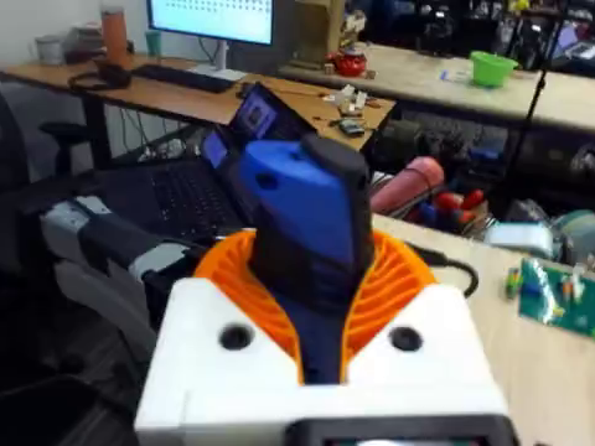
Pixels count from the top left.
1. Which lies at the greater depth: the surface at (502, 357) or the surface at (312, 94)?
The surface at (312, 94)
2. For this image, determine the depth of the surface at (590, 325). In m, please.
0.69 m
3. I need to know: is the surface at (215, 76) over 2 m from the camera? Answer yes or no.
No
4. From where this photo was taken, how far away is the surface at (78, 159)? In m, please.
2.17 m
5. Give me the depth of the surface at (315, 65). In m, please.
2.12 m
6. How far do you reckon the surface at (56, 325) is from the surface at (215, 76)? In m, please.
1.06 m
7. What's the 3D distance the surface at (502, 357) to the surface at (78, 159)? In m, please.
2.09 m
